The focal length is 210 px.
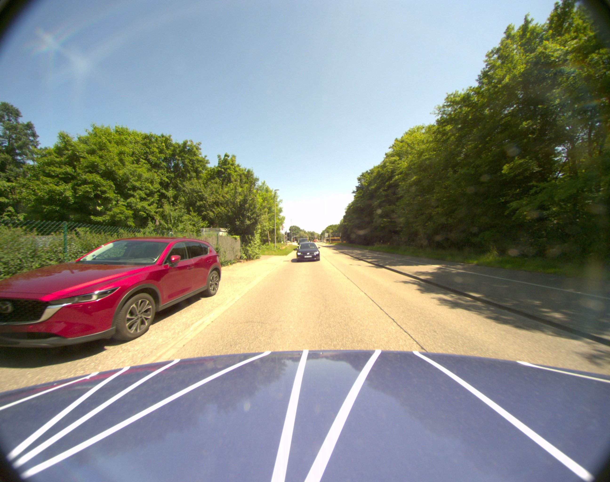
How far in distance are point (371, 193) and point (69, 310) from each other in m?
40.8

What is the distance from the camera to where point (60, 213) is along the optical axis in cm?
1648

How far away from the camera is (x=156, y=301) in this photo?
3854 millimetres

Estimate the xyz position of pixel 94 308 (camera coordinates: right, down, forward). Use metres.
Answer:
(-2.87, 0.89, 2.91)

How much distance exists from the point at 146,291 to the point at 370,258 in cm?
1756

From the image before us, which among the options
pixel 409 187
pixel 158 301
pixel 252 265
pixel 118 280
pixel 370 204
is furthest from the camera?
pixel 370 204

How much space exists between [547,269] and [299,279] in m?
10.3

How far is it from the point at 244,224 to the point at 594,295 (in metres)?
15.2

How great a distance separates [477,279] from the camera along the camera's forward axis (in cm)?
849

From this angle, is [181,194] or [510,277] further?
[181,194]

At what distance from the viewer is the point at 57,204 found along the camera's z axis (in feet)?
55.1

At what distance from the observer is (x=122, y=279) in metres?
3.55

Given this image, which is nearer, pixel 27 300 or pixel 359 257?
pixel 27 300

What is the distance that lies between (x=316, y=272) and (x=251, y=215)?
21.9 feet

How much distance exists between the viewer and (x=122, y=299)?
10.4 ft

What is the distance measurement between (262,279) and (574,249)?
45.5 feet

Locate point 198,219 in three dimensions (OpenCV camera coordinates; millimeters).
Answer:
(-11815, -2642, 23383)

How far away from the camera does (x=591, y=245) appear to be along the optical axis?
8949 millimetres

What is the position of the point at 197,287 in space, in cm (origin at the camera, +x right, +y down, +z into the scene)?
(-271, 109, 532)

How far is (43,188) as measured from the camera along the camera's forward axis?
1591 cm

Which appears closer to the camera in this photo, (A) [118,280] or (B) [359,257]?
(A) [118,280]

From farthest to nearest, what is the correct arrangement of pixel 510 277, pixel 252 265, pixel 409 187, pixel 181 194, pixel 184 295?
1. pixel 181 194
2. pixel 409 187
3. pixel 252 265
4. pixel 510 277
5. pixel 184 295

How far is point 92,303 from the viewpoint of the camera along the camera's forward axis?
282 centimetres
